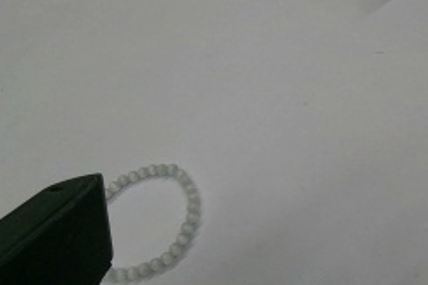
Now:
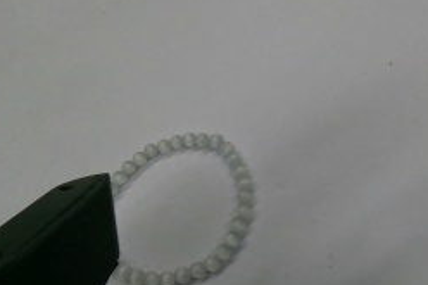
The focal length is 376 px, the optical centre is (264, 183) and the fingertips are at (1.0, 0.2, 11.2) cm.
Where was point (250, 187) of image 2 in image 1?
[198, 200]
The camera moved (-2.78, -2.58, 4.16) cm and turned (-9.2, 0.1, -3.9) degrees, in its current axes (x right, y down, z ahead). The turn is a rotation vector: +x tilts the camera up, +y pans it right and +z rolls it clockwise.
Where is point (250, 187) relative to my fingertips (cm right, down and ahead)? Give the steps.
Match in image 1: (198, 200)
Lens distortion: small
With the camera's turn undone = (198, 200) rotated by (9.2, -0.1, 3.9) degrees = (198, 135)
Parallax in x = 198 − 250 = -52 px
Pixels from centre = 198 − 264 = -66 px
Depth = (focal length × move right − pixels from centre × move ahead) ÷ parallax = (376 × (-2.78) − (-66) × 4.16) ÷ (-52) = (-1045.28 − (-274.56)) ÷ (-52) = -770.72 ÷ (-52) = 14.8 cm
Right of the camera = (x − centre x) × depth ÷ focal length = (250 − 264) × 14.8 ÷ 376 = -0.6 cm
Down from the camera = (y − centre y) × depth ÷ focal length = (187 − 183) × 14.8 ÷ 376 = 0.2 cm
Offset = (right, down, depth) − fingertips = (-0.6, 0.2, 14.8) − (1.0, 0.2, 11.2) = (-1.6, 0.0, 3.6) cm
Between the fingers? no
